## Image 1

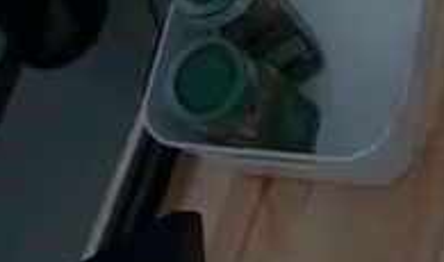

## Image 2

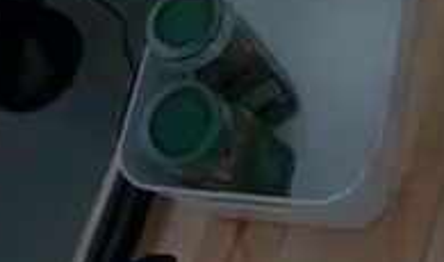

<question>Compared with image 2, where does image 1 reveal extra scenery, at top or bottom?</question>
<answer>bottom</answer>
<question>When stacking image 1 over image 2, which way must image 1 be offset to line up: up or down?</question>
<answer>down</answer>
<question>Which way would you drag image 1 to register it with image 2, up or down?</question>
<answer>down</answer>
